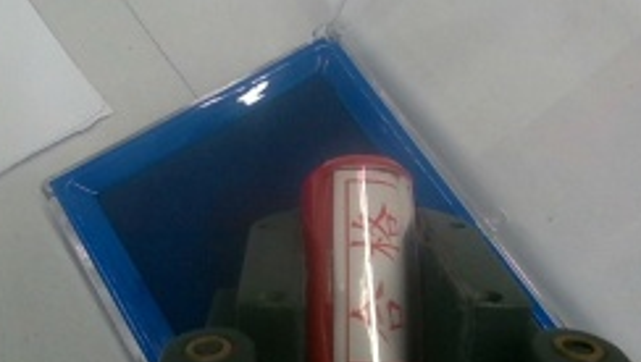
What's the distance from my viewpoint to the spot at (277, 111), in centimetres? Digits only.
14.9
Where in the image do you see a red cylinder stamp, and how far from the camera (in centimetres)?
(358, 281), 9.0 cm
If you stretched a string from the spot at (80, 229) straight to the blue-lined box at (185, 208), how long would it be, in centimetres? Digits only.
2.5
